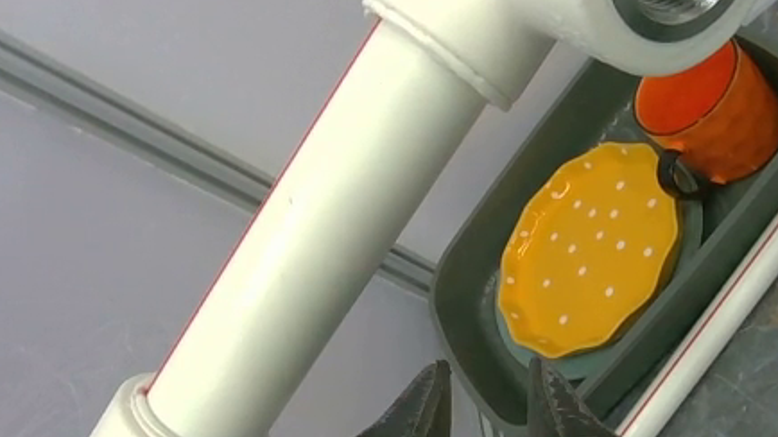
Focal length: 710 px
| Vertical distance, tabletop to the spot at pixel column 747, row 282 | 21 mm |
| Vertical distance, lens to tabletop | 433 mm |
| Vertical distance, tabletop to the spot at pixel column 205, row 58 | 323 mm |
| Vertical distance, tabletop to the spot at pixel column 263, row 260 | 388 mm |
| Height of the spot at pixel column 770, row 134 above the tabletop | 29 mm |
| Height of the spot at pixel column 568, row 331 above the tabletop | 30 mm |
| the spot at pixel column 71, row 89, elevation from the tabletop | 395 mm |
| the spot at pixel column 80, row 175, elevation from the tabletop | 364 mm |
